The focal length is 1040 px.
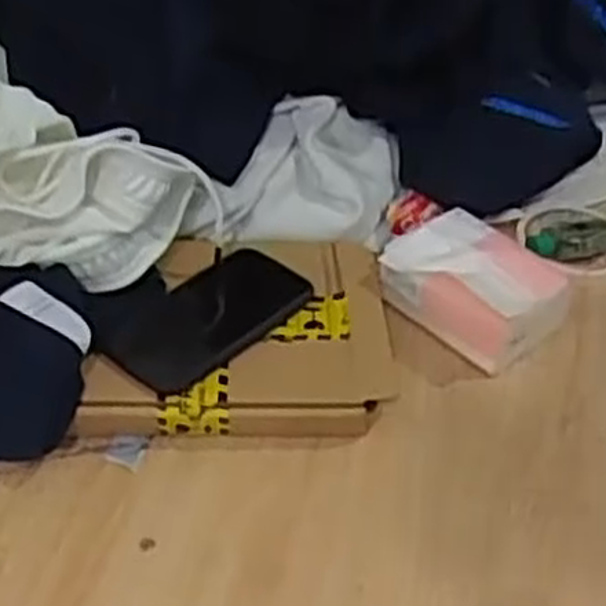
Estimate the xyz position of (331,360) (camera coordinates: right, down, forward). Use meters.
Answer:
(0.020, 0.041, 0.748)

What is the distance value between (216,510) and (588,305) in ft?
1.136

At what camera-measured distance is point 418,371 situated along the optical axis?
784 mm

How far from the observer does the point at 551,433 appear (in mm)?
739

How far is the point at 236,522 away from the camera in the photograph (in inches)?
26.54

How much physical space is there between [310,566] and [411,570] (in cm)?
6.3

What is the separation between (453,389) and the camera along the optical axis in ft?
2.512

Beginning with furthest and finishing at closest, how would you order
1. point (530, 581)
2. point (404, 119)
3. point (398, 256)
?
point (404, 119), point (398, 256), point (530, 581)

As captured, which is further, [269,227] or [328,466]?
[269,227]

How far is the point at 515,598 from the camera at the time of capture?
640 mm

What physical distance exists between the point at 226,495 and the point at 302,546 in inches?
2.45

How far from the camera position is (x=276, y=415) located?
0.701 meters

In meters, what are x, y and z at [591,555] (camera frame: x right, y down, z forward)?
(0.185, 0.162, 0.668)

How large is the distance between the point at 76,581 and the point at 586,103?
66.0 centimetres

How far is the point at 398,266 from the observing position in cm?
79.4

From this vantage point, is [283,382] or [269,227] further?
[269,227]

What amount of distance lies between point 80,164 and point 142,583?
11.03 inches

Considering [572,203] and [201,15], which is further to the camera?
[572,203]

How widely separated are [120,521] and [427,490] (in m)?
0.205

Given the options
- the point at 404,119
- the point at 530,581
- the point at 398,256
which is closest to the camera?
the point at 530,581

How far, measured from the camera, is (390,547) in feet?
2.188

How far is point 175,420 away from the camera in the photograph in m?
0.696

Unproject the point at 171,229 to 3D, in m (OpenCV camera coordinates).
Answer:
(-0.100, -0.056, 0.793)
